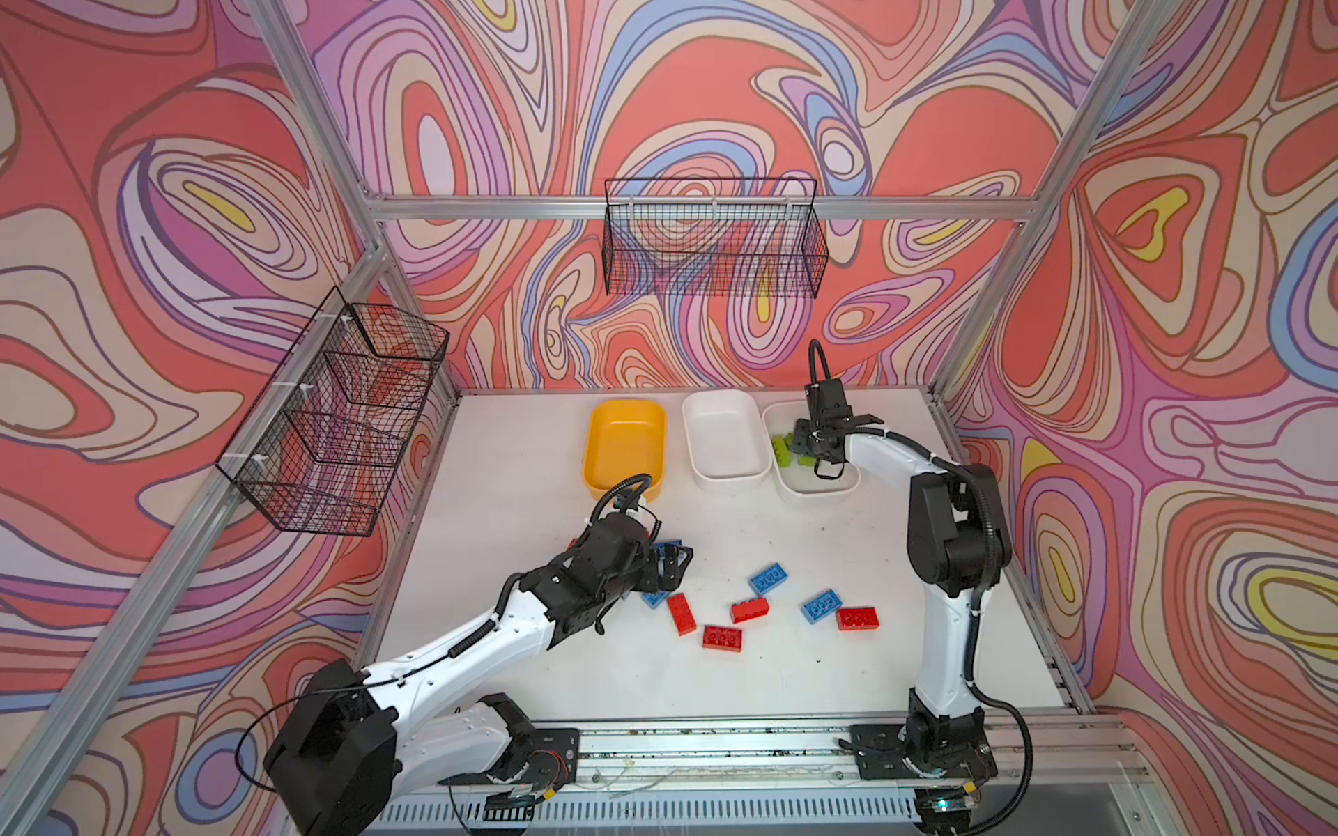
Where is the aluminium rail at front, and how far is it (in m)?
(686, 776), 0.736 m
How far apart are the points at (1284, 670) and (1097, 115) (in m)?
0.80
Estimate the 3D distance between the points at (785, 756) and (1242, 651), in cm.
57.5
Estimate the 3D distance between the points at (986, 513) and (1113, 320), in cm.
46.3
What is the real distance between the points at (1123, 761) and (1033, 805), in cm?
17.6
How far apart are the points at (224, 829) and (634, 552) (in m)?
0.60
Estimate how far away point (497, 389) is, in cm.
129.1
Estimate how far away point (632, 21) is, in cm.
75.5
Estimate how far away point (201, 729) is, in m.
0.60
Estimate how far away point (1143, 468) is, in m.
0.72
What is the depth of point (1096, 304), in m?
0.82
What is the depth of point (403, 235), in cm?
97.9
